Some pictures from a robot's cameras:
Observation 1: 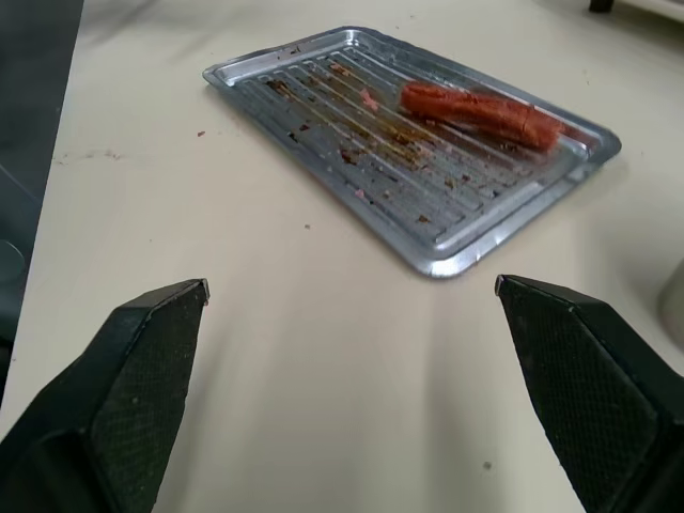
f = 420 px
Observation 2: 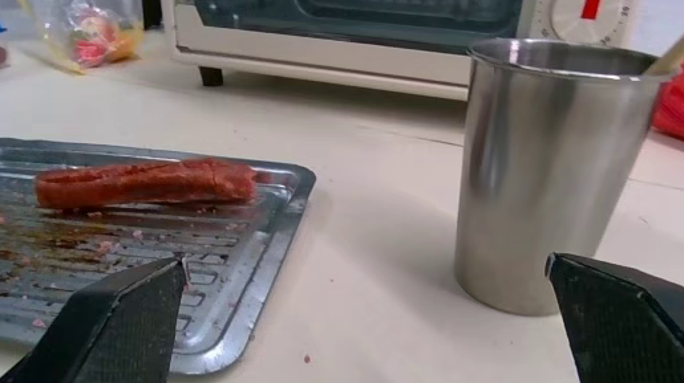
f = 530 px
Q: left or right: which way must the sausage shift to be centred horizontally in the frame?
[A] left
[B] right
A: [B] right
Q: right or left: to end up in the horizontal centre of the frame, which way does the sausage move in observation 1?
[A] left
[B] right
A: [A] left
